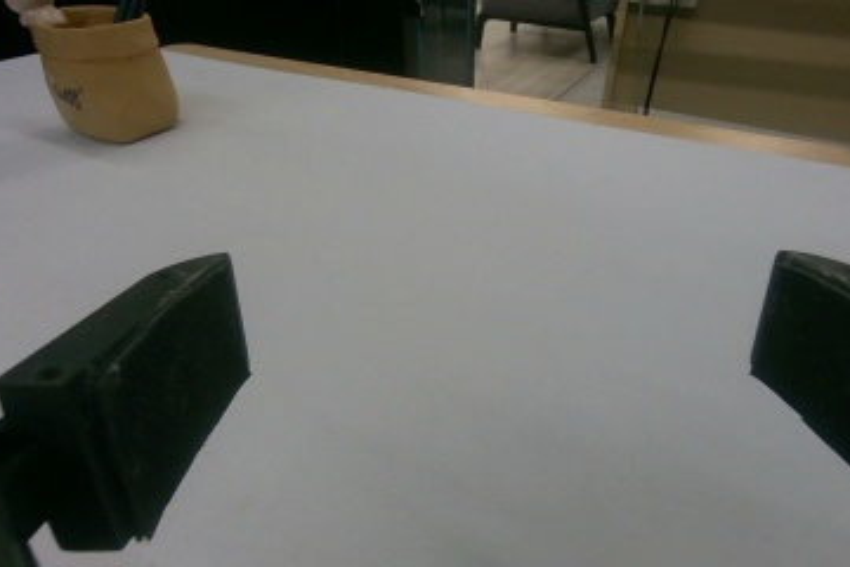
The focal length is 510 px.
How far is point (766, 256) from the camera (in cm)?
26.3
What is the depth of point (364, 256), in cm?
26.1
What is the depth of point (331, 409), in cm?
18.4
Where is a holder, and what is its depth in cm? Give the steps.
Position in the image: (105, 76)
Opposite edges: (51, 90), (161, 53)
Apparent size = sqrt((161 - 51)**2 + (90 - 53)**2) = 116 px
Actual size ~ 7.8 cm
Depth = focal length * actual size / apparent size = 510 * 7.8 / 116 = 34.3 cm
